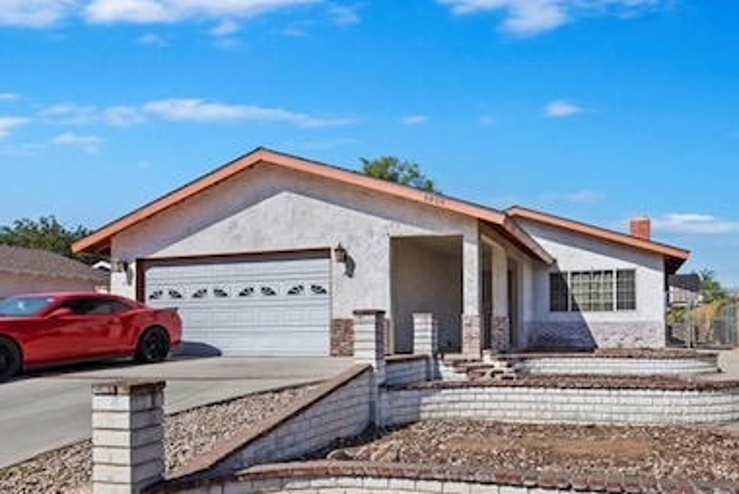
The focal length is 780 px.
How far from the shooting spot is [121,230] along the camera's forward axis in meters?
17.7

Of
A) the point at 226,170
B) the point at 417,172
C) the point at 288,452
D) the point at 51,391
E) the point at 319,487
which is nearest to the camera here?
the point at 319,487

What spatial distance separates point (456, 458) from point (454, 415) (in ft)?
10.1

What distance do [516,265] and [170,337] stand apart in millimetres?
9673

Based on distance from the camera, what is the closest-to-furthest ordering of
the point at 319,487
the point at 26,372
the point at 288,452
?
the point at 319,487 < the point at 288,452 < the point at 26,372

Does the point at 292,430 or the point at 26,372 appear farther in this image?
the point at 26,372

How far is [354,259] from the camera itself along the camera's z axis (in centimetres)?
1589

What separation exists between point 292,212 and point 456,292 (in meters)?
6.47

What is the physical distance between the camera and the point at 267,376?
38.2ft

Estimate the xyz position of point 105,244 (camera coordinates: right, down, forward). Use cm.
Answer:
(-595, -5, 1841)

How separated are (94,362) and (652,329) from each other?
13673mm

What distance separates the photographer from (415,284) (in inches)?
706

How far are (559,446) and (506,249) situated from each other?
9.50m

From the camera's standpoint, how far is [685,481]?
540cm

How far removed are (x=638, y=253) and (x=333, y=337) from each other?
916 cm

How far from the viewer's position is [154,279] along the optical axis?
58.4ft

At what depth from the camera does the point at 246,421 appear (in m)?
8.36

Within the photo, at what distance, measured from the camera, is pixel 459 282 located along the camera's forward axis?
21.3 metres

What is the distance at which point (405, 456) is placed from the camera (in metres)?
8.54

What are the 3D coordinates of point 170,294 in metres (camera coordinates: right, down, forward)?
(-4.34, 1.06, 17.61)

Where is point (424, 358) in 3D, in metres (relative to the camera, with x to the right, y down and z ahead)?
(0.92, 1.84, 12.79)
